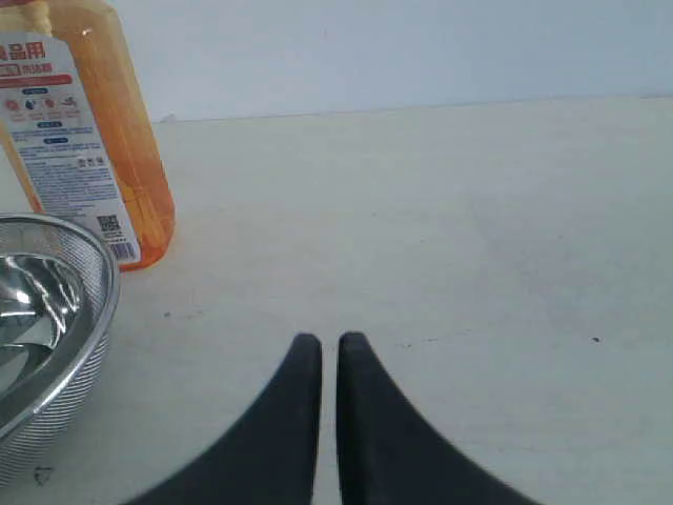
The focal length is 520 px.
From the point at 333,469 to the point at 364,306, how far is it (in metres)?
0.121

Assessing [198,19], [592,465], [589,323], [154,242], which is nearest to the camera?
[592,465]

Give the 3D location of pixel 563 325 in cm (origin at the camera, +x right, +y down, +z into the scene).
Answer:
(14.8, 6.3, 33.9)

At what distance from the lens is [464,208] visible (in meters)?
0.462

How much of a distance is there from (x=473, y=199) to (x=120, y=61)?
0.309 metres

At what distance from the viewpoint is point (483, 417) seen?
0.940 ft

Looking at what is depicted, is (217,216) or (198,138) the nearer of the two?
(217,216)

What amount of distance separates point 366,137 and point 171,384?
373 mm

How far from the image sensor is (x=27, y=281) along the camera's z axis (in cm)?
33.7

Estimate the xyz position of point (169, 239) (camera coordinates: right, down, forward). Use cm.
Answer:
(-13.8, 0.8, 43.3)

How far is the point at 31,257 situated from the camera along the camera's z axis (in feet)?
1.077

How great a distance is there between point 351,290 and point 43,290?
0.205 meters

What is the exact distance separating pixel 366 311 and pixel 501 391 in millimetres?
102

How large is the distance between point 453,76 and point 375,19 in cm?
12.0

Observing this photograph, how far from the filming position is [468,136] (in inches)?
22.96

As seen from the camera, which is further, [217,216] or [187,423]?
[217,216]

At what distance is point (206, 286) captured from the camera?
39.4 cm

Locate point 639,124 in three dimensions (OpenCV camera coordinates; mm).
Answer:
(335, -115, 576)

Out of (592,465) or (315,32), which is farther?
(315,32)

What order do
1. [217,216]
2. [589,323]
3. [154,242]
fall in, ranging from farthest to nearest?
[217,216] → [154,242] → [589,323]

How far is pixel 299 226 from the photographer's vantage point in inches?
17.93

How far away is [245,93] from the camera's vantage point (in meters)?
0.654

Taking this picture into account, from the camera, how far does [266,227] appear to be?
1.500 feet
